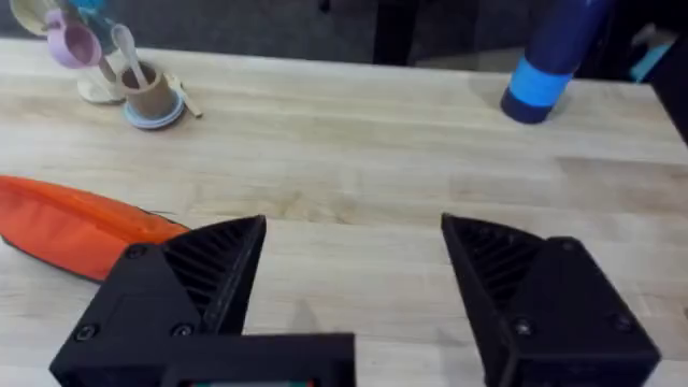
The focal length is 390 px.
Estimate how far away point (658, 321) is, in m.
0.436
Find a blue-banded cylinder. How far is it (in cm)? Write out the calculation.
Location: (564, 36)
Opposite edges: (531, 40), (576, 67)
Size in the image = sqrt((576 - 531)^2 + (67 - 40)^2) = 52 px
Real size: about 6.8 cm
Distance = focal length * real size / size in the image = 390 * 6.8 / 52 = 51.0 cm
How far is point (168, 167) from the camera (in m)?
0.525
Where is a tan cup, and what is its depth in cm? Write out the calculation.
Location: (152, 100)
Opposite edges: (130, 102), (164, 78)
Size in the image = sqrt((164 - 130)^2 + (102 - 78)^2) = 42 px
Real size: about 5.5 cm
Distance = focal length * real size / size in the image = 390 * 5.5 / 42 = 51.1 cm
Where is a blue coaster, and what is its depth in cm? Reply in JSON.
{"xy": [146, 124], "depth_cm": 55.0}
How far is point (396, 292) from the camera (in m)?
0.442
